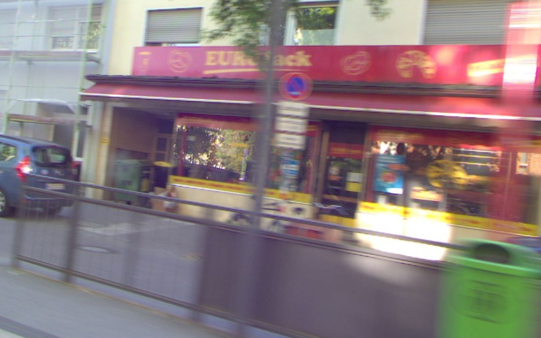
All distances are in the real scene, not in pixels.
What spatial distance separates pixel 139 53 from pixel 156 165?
125 inches

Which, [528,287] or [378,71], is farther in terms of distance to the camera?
[378,71]

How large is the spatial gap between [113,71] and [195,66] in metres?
3.53

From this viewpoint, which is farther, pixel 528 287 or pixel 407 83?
pixel 407 83

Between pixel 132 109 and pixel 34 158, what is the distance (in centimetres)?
600

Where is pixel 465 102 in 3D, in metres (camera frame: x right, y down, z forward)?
(3.86, -1.30, 11.77)

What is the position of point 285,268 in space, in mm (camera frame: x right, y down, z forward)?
(103, 731, 4185)

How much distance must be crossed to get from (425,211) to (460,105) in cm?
466

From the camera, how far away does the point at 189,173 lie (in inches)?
644

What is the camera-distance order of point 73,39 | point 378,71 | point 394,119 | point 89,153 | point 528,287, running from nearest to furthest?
point 528,287, point 394,119, point 378,71, point 89,153, point 73,39

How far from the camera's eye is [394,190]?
516 inches

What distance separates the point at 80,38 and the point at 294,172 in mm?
8660

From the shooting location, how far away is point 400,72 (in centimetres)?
1245

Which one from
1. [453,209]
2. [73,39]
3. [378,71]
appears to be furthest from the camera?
[73,39]

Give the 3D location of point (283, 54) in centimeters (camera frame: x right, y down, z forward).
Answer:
(8, -82, 413)

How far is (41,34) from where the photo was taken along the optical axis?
57.1 feet

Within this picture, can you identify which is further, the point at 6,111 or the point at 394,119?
the point at 6,111

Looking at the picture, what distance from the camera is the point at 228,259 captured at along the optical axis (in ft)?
14.3

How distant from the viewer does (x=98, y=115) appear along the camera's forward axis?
16.3m

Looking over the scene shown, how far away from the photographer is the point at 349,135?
14136mm

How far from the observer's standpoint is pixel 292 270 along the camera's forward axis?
414cm

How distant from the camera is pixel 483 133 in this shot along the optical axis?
12527mm

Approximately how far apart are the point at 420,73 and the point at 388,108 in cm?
106
